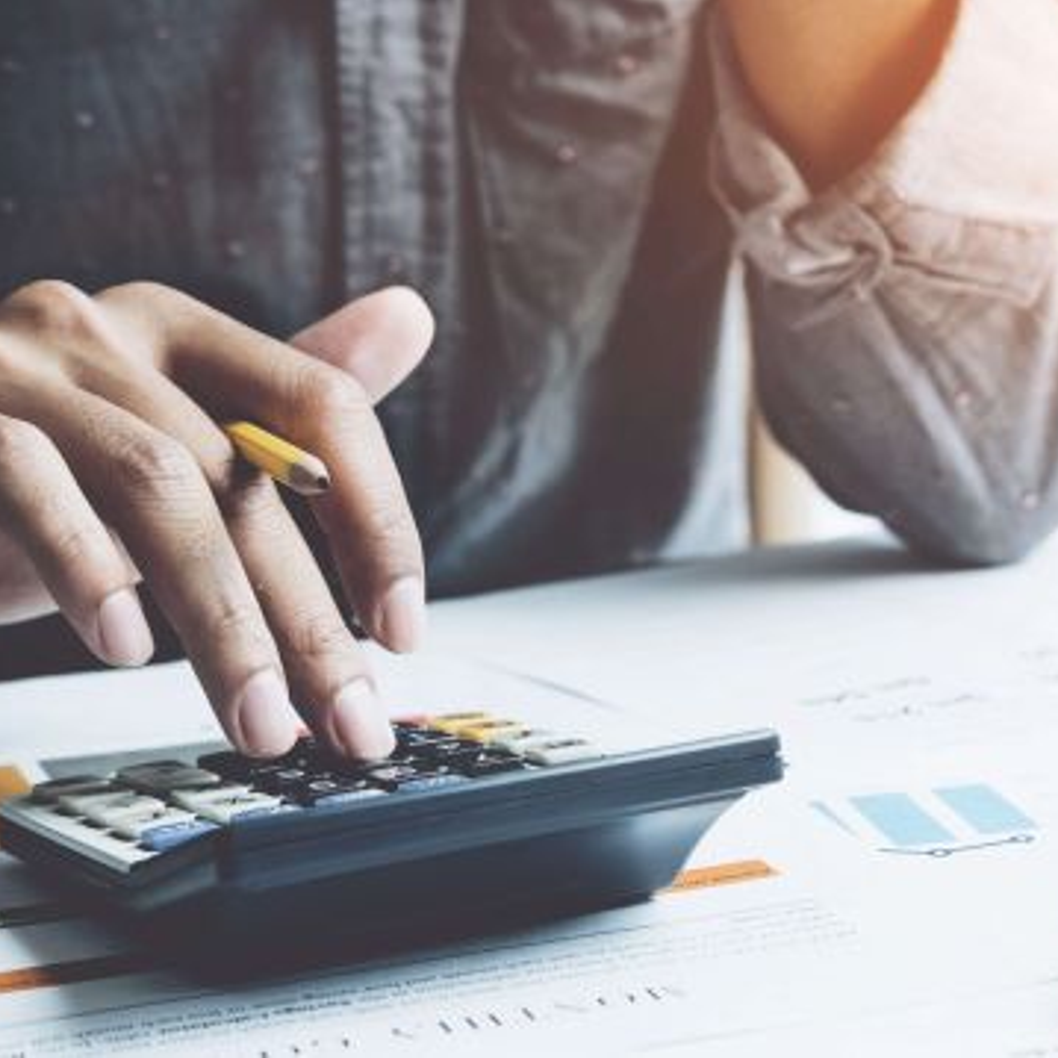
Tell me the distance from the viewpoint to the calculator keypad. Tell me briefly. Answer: About 26.4 in from the camera.
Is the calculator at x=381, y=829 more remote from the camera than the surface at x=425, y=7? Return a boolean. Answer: False
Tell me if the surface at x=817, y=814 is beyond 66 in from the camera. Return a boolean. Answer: False
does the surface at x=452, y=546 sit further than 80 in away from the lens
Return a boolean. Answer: False
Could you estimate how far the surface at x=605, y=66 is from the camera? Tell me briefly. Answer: 41.9 in or so.
